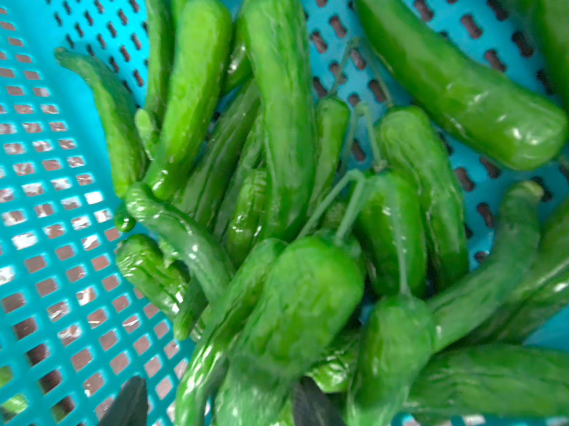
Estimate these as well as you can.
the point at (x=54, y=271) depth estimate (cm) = 13
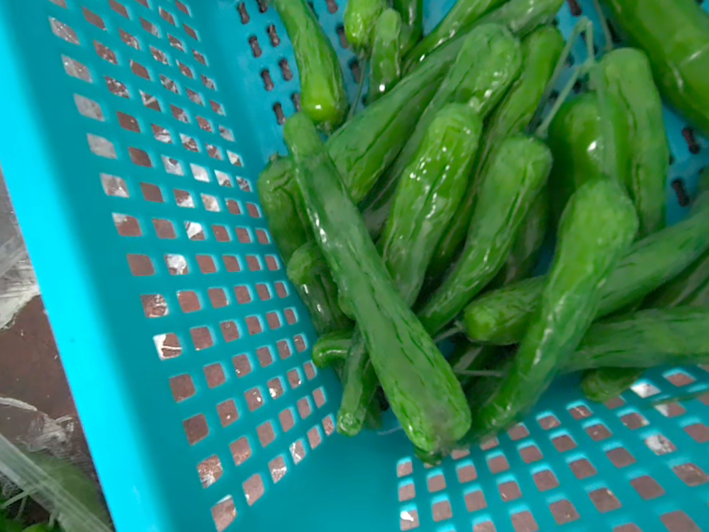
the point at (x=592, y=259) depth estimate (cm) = 13
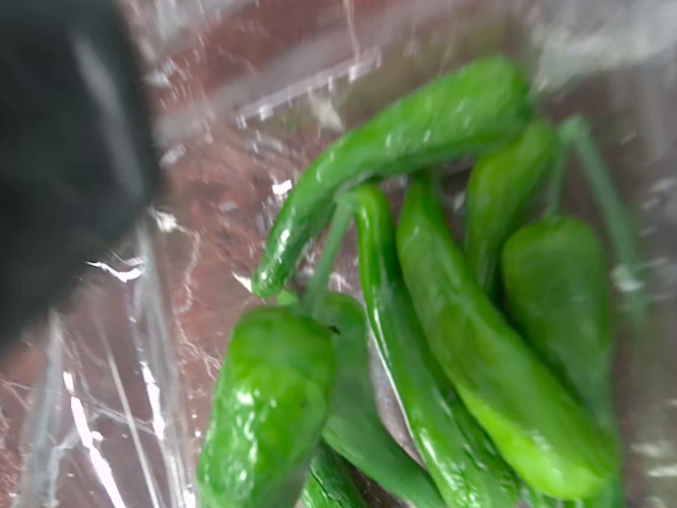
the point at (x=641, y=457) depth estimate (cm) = 15
